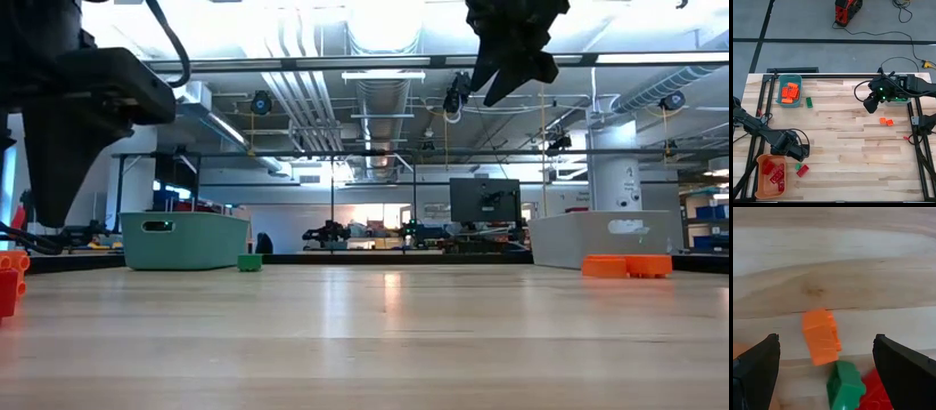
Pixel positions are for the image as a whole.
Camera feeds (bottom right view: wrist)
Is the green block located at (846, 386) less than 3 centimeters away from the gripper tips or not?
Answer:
no
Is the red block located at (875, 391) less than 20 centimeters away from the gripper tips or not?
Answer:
yes
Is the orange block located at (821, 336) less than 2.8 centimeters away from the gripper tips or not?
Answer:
yes
